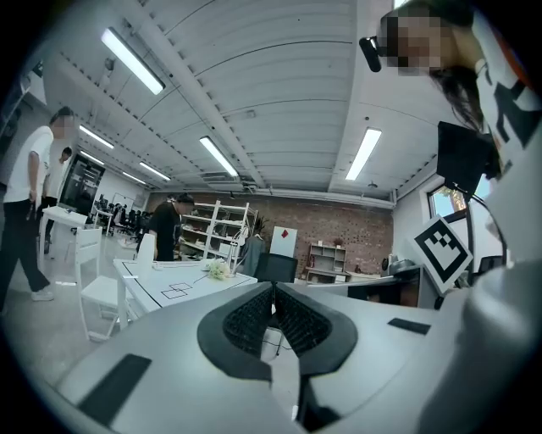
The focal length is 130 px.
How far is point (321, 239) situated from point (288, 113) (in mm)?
2779

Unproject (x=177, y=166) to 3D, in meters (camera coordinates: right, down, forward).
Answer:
(-3.131, -1.732, 3.486)

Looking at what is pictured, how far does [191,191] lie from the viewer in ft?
15.02

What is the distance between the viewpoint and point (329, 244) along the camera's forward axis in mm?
3037

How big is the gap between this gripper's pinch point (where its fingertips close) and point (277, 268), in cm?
144.3

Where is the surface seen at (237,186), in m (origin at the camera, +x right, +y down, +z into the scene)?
(-1.050, -0.967, 3.713)

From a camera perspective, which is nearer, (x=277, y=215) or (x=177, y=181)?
(x=277, y=215)

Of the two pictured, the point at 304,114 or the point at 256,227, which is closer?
the point at 304,114

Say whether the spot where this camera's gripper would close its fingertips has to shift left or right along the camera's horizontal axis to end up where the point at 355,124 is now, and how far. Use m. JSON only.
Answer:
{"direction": "right", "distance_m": 1.166}

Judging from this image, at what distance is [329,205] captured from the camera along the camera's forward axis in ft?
10.75

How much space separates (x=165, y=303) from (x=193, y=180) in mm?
5039

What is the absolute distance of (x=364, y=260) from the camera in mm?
2722

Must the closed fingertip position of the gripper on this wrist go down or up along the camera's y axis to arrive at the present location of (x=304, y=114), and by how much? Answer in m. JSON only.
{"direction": "up", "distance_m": 1.532}

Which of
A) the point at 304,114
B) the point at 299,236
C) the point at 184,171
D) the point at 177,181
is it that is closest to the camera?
the point at 304,114

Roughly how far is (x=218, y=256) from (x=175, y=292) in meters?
3.28

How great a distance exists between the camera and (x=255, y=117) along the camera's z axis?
1676 millimetres

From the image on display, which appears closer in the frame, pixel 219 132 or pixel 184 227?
pixel 219 132

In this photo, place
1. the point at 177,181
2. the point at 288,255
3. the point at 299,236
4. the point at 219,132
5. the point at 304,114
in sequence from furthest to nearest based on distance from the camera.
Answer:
the point at 177,181 > the point at 299,236 > the point at 288,255 > the point at 219,132 > the point at 304,114

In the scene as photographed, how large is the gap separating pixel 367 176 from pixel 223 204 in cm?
410.5

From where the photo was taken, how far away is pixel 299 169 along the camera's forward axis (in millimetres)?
2791

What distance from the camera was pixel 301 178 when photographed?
10.396ft

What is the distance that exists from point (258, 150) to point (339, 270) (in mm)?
3269

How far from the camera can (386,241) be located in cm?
268.0

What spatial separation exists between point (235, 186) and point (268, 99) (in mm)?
2713

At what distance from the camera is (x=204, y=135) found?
2152 mm

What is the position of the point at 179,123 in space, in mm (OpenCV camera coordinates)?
(-1811, -1861, 1812)

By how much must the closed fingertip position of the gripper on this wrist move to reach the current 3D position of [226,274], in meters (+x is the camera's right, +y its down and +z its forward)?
(-0.303, 0.301, 0.650)
